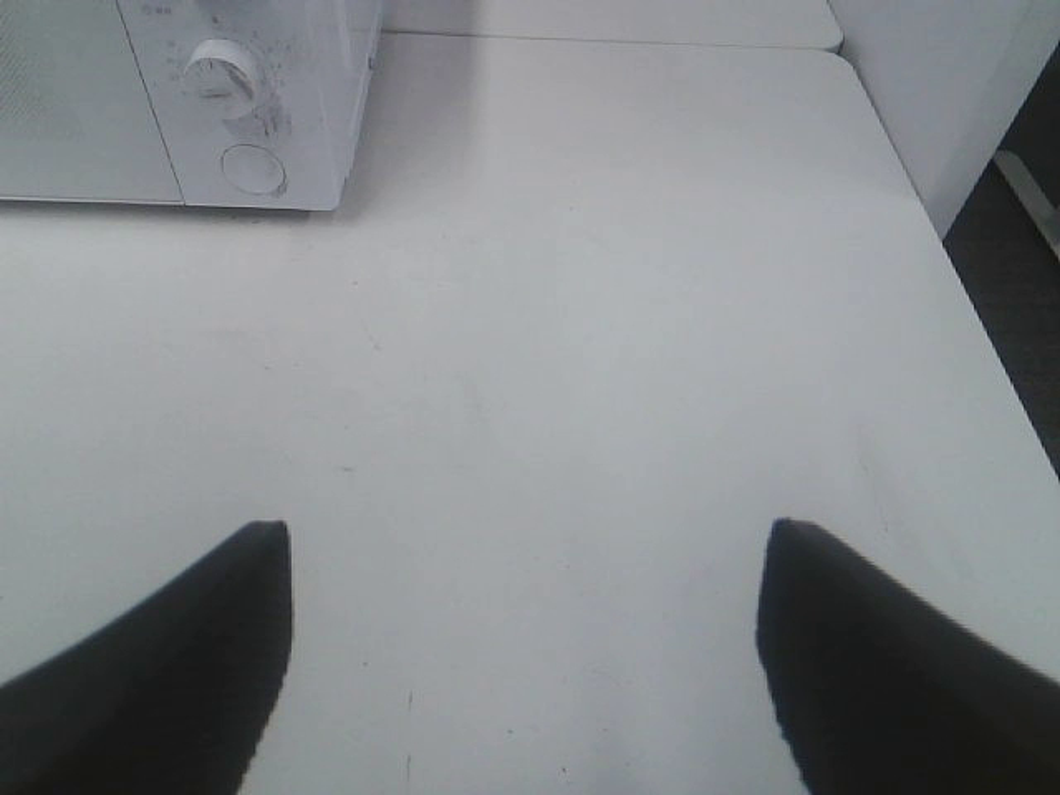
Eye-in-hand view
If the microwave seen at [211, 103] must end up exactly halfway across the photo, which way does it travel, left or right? right
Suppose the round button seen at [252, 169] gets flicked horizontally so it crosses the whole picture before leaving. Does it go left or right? right
